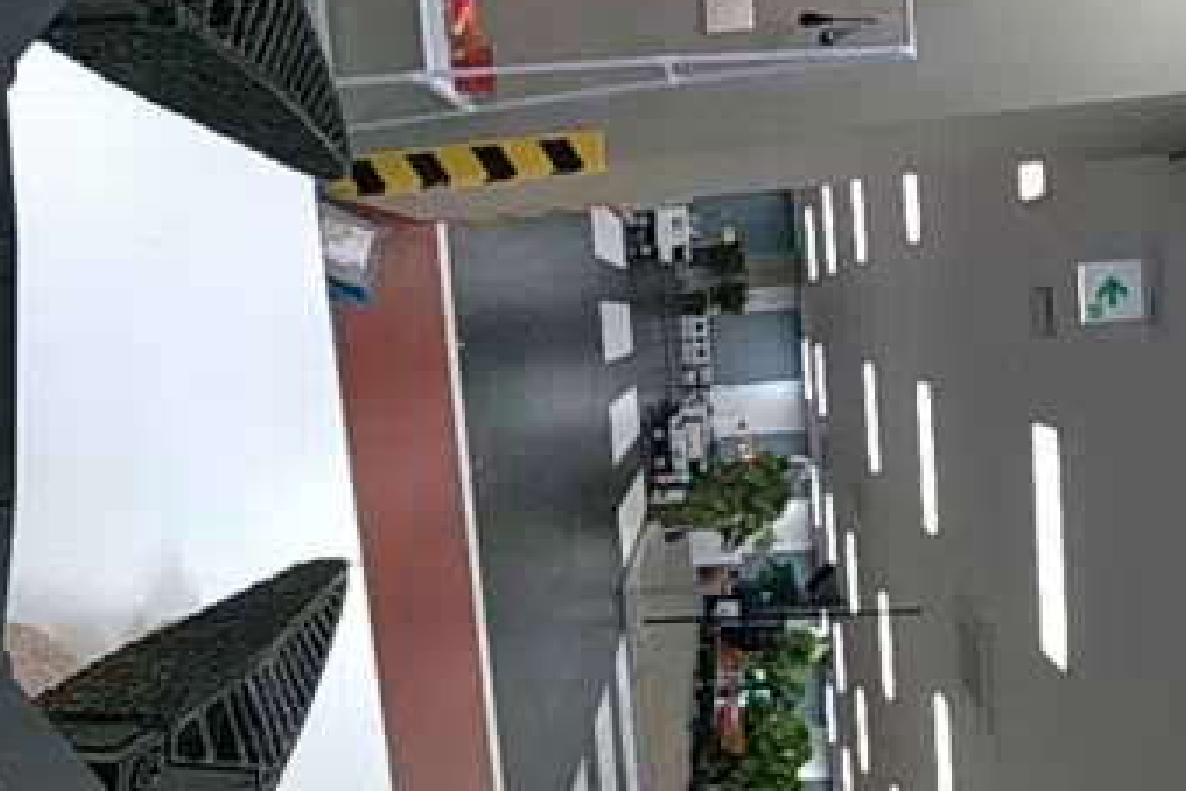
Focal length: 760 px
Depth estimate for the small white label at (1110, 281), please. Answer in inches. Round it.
Around 110 in.
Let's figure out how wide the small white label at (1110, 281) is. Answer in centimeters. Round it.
About 24 cm, judging by the image.
